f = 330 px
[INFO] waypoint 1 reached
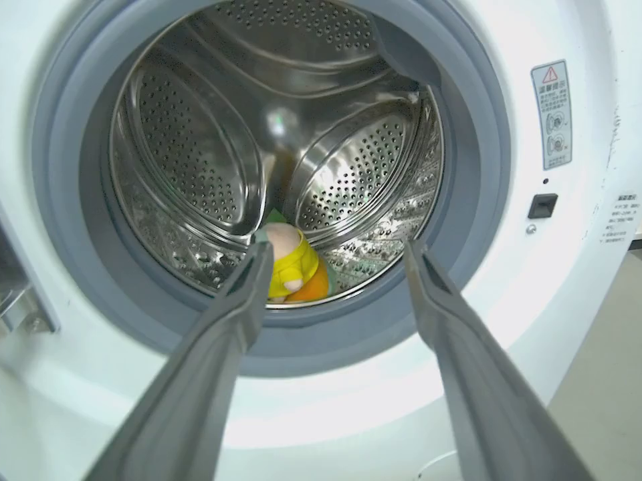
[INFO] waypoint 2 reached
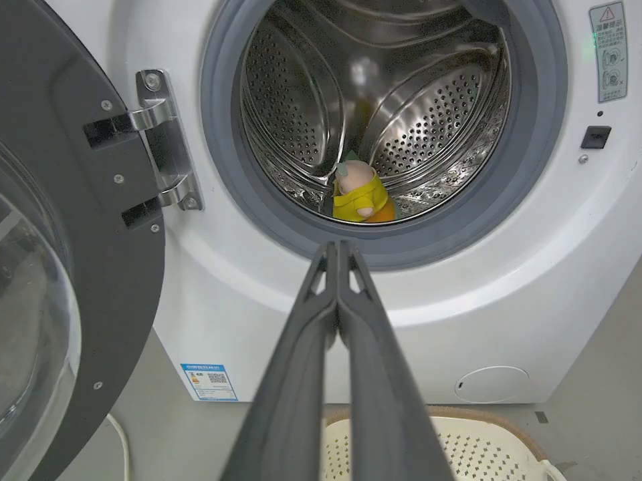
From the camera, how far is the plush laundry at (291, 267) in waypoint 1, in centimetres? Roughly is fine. 46 cm.
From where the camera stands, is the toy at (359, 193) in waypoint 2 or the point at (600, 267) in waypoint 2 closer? The point at (600, 267) in waypoint 2.
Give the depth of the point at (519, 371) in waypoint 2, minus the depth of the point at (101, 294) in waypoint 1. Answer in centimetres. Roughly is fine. 22 cm.
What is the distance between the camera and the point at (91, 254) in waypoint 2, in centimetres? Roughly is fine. 28 cm.
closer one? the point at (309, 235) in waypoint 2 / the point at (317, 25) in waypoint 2 The point at (309, 235) in waypoint 2.
